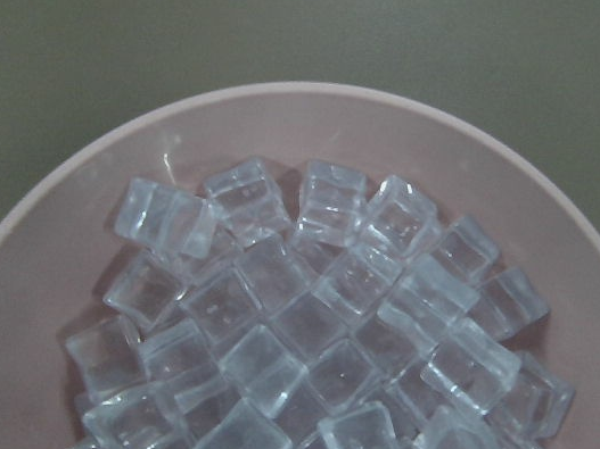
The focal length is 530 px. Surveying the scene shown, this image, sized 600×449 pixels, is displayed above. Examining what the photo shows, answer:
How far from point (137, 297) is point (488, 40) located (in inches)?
8.83

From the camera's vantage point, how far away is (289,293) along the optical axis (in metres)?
0.187

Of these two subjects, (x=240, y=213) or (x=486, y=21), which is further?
(x=486, y=21)

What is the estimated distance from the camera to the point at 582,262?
6.14 inches

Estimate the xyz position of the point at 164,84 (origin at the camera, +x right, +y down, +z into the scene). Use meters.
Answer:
(-0.066, -0.069, 0.265)

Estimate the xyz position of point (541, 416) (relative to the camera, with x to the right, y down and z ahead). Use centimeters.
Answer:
(8.0, 6.4, 17.2)

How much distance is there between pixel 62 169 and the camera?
0.147 metres

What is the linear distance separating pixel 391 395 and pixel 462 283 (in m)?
0.045

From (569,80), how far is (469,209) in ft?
0.493

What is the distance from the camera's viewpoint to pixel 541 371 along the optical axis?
0.577ft

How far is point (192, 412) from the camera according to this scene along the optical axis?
0.568 ft

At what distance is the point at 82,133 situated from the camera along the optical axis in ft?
0.841

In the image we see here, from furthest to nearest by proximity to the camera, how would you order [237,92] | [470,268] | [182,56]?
1. [182,56]
2. [470,268]
3. [237,92]

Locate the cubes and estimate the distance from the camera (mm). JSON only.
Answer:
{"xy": [296, 338], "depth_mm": 183}

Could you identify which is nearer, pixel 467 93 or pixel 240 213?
pixel 240 213

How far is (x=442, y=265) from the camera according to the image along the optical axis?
7.18 inches

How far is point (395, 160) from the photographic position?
0.597 feet

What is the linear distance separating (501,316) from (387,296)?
0.039m
